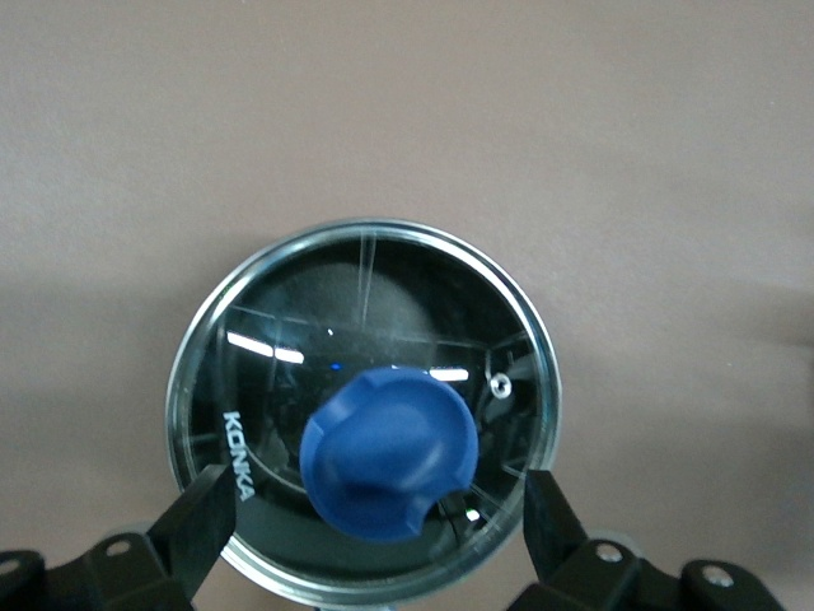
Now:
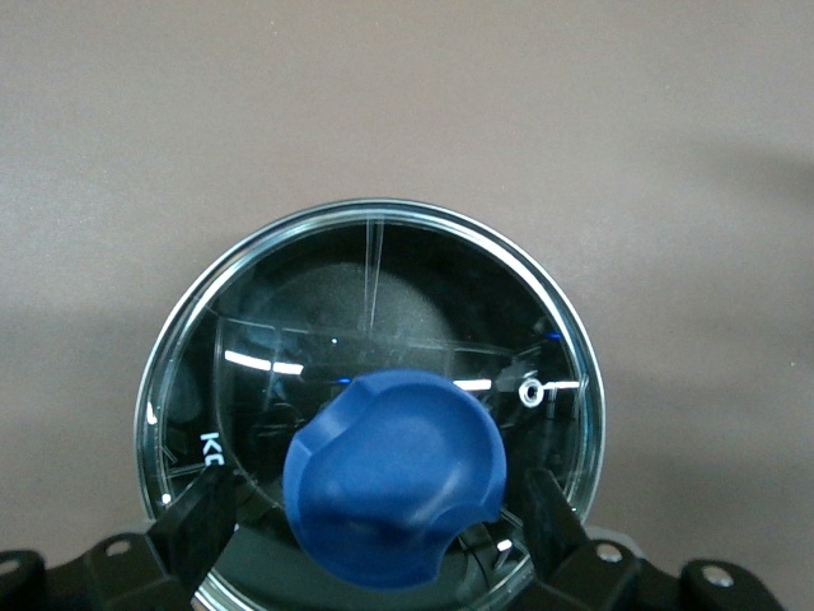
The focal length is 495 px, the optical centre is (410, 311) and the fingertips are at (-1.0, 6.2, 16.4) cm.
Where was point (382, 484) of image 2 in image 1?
[377, 458]
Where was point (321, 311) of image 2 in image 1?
[318, 305]
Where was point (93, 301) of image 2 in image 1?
[113, 290]
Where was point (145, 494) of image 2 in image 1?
[174, 463]
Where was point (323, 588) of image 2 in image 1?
[320, 546]
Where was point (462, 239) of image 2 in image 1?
[447, 253]
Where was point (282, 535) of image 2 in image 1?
[283, 501]
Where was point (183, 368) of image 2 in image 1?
[208, 358]
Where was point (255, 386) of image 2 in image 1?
[265, 370]
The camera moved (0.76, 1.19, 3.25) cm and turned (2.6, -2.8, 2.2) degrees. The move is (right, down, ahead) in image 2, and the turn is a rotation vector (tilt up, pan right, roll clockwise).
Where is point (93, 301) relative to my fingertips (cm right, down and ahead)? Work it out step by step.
In image 1: (113, 290)
Lens distortion: small
Corrected for the turn = (113, 290) rotated by (-2.6, 2.8, -2.2) degrees = (145, 323)
Disparity in x = 145 - 93 = 52 px
Pixels from centre = 145 - 410 = -265 px
Depth = (focal length · move right - pixels from centre · move ahead) / disparity = (495 · 0.76 - (-265) · 3.25) / 52 = (376.2 - (-861.25)) / 52 = 1237.45 / 52 = 23.8 cm
Right of the camera ≈ -15.5 cm
Down from the camera ≈ -0.5 cm
From the fingertips = (right, down, depth) - fingertips = (-15.5, -0.5, 23.8) - (-1.0, 6.2, 16.4) = (-14.5, -6.7, 7.4) cm
If I closed now, would that point be between the fingertips? no
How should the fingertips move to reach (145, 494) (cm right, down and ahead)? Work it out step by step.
In image 1: (174, 463)
Lens distortion: small
Corrected for the turn = (174, 463) rotated by (-2.6, 2.8, -2.2) degrees = (206, 493)
Disparity in x = 206 - 145 = 61 px
Pixels from centre = 206 - 410 = -204 px
Depth = (focal length · move right - pixels from centre · move ahead) / disparity = (495 · 0.76 - (-204) · 3.25) / 61 = (376.2 - (-663)) / 61 = 1039.2 / 61 = 17.0 cm
Right of the camera ≈ -9.2 cm
Down from the camera ≈ 6.4 cm
From the fingertips = (right, down, depth) - fingertips = (-9.2, 6.4, 17.0) - (-1.0, 6.2, 16.4) = (-8.2, 0.2, 0.6) cm
If I closed now, would that point be between the fingertips? no
